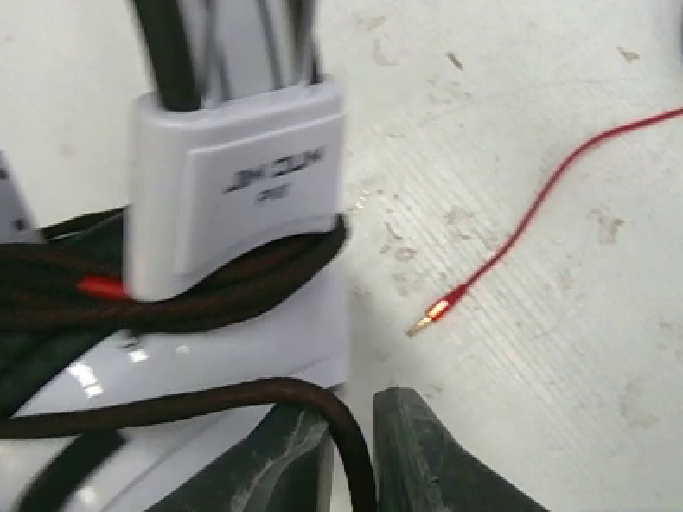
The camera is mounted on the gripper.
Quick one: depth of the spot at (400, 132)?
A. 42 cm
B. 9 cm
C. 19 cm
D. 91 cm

A.

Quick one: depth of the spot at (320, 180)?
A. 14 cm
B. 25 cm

A.

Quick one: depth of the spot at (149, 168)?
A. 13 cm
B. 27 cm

A.

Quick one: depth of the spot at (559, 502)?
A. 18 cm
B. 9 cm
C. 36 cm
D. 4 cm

C.

